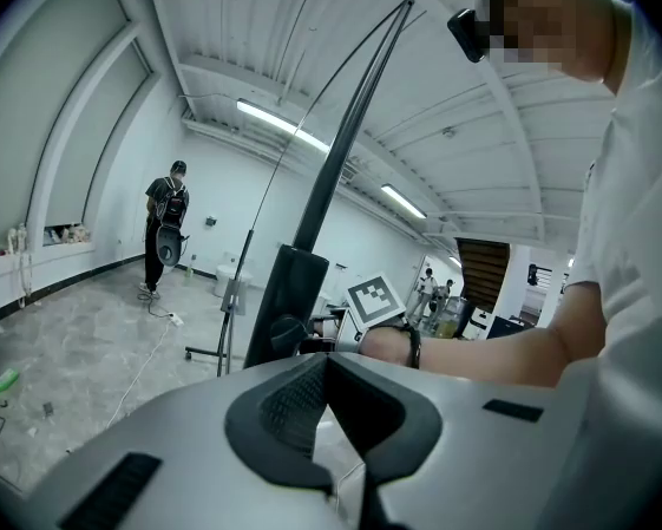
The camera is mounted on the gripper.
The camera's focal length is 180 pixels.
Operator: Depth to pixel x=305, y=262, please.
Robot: 0.12 metres
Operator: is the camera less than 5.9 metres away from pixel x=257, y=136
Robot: yes
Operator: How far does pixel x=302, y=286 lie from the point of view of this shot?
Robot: 0.13 metres
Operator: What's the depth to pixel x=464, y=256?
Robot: 4.07 metres
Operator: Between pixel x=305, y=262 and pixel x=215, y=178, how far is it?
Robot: 3.85 metres
